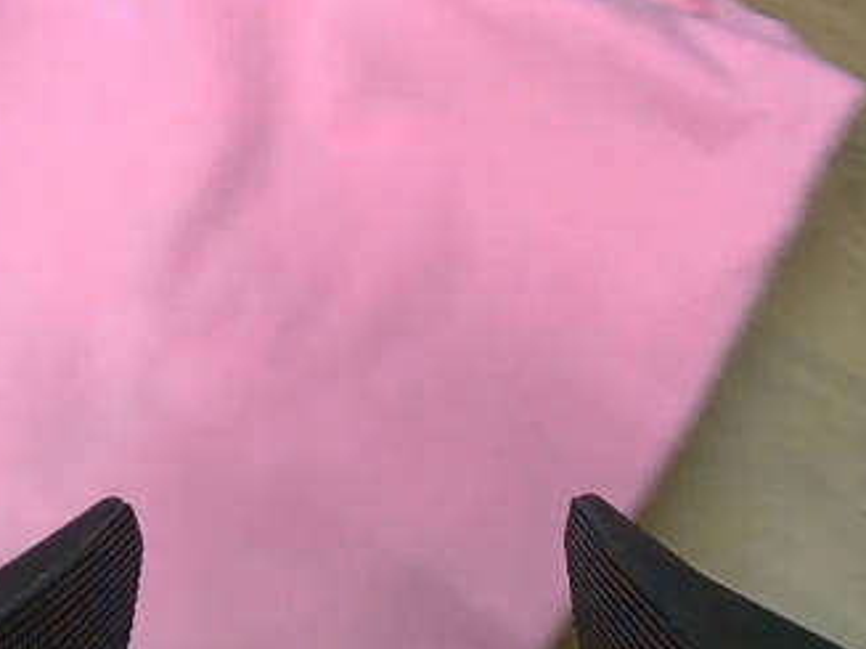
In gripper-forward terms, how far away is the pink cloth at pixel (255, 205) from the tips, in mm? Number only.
118

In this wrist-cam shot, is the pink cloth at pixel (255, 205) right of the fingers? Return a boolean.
False

